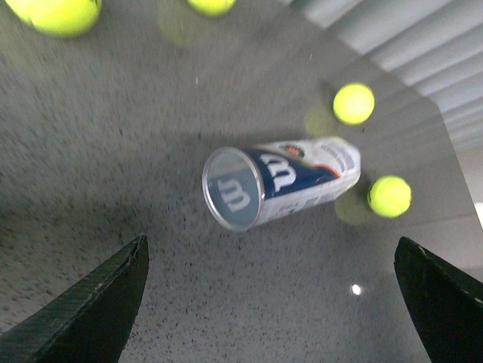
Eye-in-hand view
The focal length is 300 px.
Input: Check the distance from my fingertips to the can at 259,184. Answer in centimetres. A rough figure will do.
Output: 15
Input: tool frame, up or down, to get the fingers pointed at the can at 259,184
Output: down
